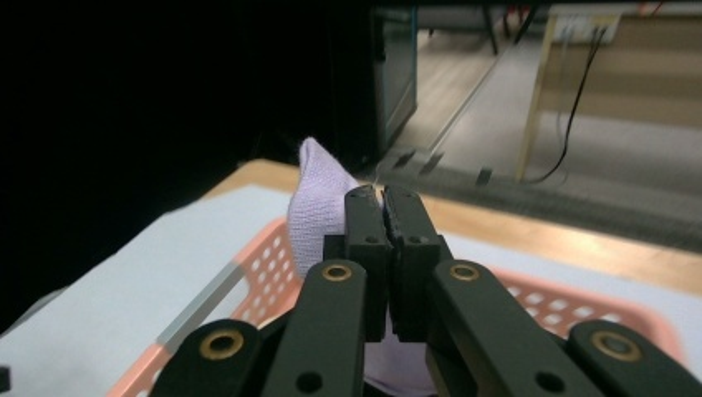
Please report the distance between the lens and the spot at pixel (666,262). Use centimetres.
36.3
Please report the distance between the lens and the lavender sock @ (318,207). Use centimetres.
12.1
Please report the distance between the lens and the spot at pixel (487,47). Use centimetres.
306.2
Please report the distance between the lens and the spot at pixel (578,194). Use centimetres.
144.6
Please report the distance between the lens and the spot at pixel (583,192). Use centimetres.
144.8
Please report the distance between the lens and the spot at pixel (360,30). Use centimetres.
128.6
